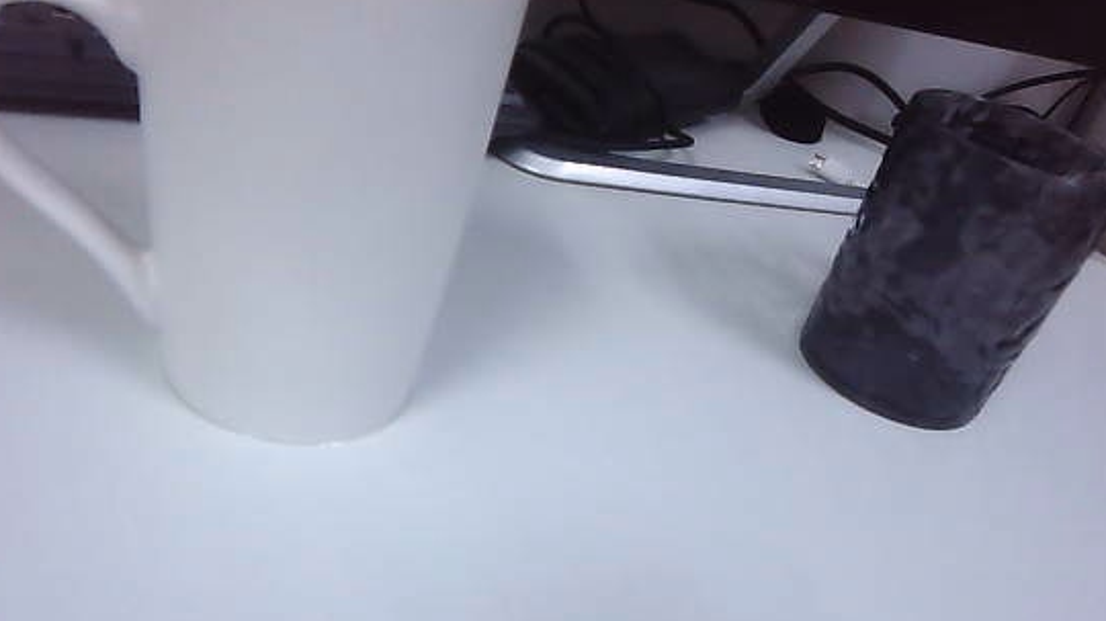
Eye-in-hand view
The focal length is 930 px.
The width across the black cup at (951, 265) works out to 7.1 cm.
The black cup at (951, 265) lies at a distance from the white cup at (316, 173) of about 21.0 cm.
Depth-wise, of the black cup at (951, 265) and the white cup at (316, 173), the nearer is the white cup.
